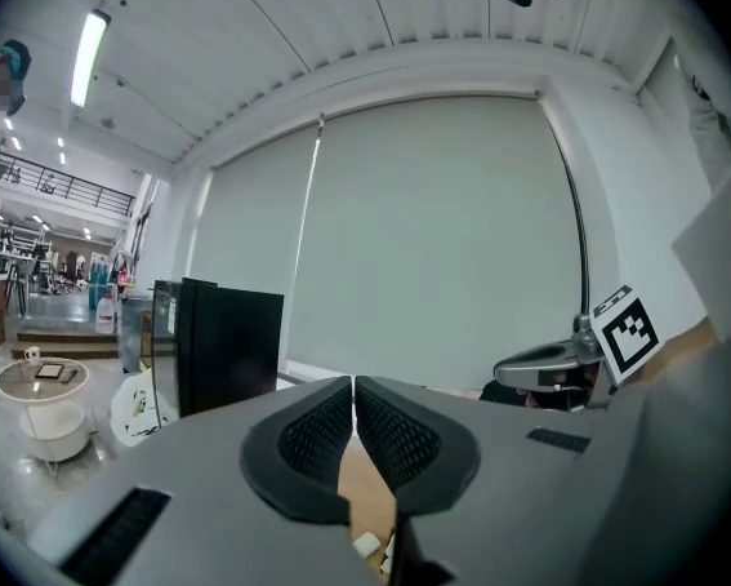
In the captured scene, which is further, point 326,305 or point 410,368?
point 326,305

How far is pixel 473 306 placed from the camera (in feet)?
2.972

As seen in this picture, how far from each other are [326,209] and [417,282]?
73.6cm

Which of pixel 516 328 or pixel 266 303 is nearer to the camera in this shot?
pixel 266 303

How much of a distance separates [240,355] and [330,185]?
1153 millimetres

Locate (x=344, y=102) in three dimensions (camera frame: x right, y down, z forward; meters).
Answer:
(-0.139, -1.487, 1.129)

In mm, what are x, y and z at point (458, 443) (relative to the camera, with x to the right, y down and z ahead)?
(30, 49, 51)

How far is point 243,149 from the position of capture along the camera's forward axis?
1.581m

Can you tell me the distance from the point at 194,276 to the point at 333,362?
6.372 feet

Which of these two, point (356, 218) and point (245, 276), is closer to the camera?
point (356, 218)

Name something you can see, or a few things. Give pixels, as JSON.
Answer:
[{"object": "white block", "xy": [368, 545]}]

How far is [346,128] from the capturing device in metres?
1.199

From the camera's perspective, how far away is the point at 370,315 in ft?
3.442

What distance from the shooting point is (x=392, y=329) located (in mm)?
1011

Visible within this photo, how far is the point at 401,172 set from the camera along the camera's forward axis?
104.4 cm

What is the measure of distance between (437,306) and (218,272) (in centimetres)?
186.5

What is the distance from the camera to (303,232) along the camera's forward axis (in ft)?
4.027

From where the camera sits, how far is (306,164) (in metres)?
1.292
